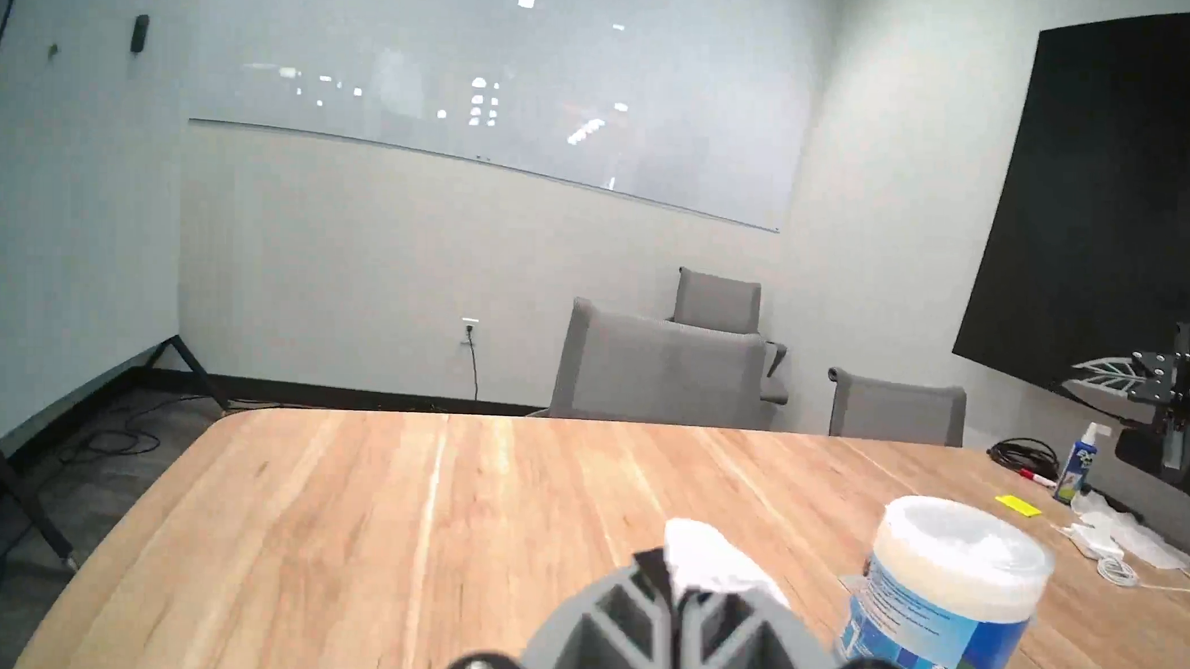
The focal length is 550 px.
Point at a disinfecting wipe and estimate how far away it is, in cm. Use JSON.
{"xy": [957, 578], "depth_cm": 29.4}
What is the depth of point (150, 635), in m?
0.345
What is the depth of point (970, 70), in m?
1.743
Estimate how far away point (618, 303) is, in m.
2.777
